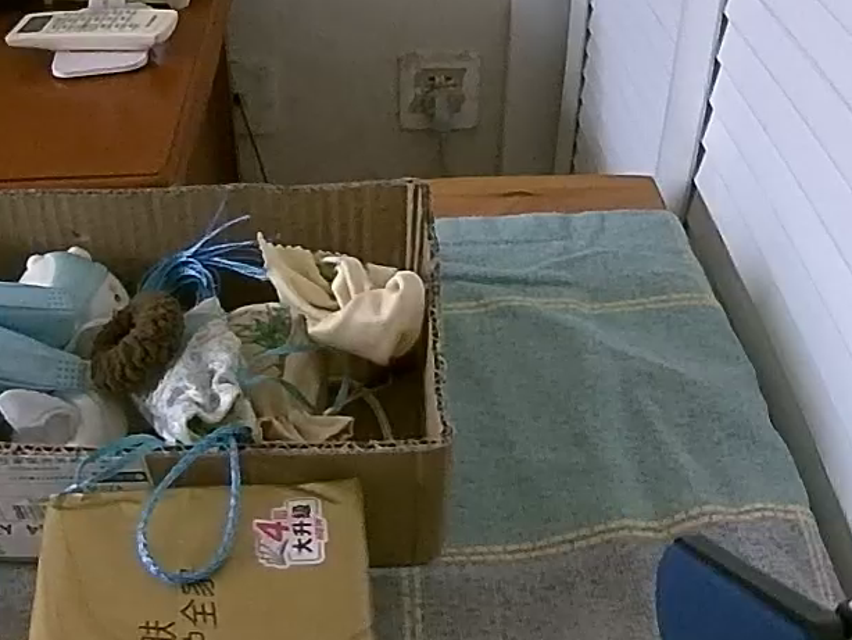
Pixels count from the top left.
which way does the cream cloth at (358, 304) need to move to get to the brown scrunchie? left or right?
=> left
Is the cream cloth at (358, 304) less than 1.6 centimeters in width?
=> no
